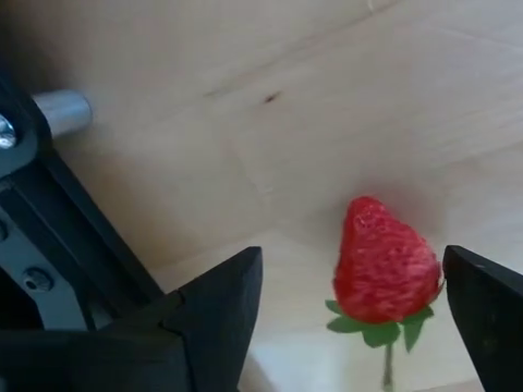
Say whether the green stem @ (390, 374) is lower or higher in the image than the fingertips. The green stem @ (390, 374) is lower in the image.
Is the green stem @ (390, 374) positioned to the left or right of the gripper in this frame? right
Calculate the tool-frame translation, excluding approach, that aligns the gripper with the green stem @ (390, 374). Move the gripper 2.2 cm right and 5.9 cm down.
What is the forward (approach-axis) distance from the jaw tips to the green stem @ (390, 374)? 1.2 cm.
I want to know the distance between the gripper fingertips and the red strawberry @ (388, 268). Close to 2.2 cm.
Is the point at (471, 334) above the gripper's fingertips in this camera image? No.
